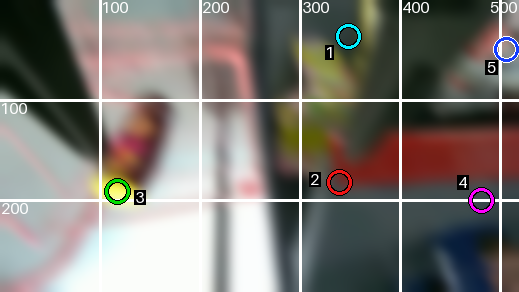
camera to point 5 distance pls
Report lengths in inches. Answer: Close to 20.1in.
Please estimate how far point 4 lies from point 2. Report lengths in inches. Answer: Around 4.3in.
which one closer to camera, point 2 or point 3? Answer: Point 2 is nearer the lens.
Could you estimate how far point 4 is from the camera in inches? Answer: Approximately 9.2in.
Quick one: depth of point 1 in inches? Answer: 21.2in or so.
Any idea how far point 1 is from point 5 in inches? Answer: Around 9.9in, point to point.
